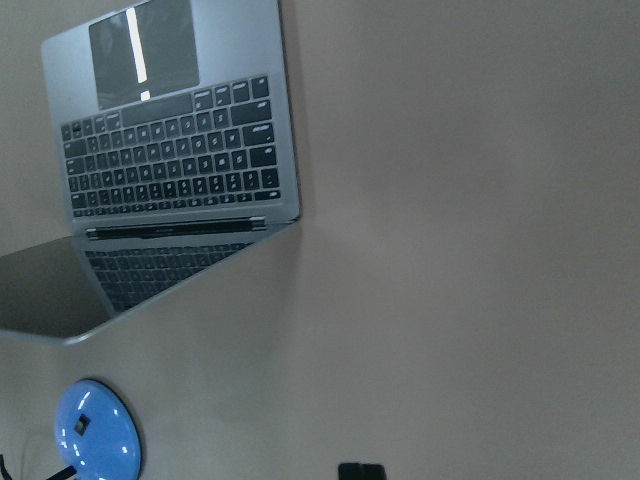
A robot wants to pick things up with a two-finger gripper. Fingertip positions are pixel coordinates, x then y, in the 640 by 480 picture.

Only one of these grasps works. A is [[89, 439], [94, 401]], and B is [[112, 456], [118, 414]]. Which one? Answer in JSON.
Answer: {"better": "A", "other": "misses"}

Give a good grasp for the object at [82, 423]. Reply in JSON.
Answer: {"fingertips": [[89, 432], [92, 407]]}

